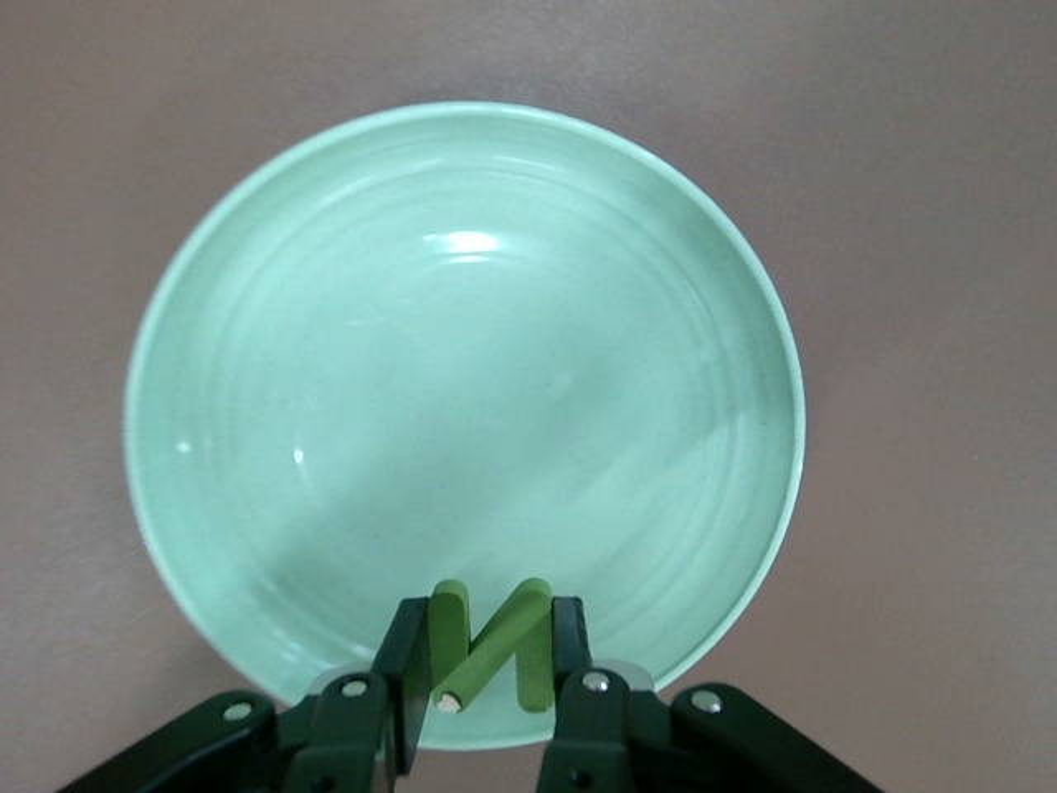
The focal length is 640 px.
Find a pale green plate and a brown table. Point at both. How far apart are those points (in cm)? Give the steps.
Pale green plate: pixel (332, 415), depth ≈ 20.4 cm
Brown table: pixel (925, 199), depth ≈ 20.5 cm
Offset across the image ≈ 20.3 cm
Depth offset = 20.5 - 20.4 = 0.1 cm
Distance = √(offset across the image² + depth offset²) = √(20.3² + 0.1²) = 20.3 cm
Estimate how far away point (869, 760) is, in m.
0.259
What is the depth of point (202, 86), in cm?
18.2
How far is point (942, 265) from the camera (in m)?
0.211
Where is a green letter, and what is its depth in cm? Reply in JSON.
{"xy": [491, 646], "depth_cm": 15.2}
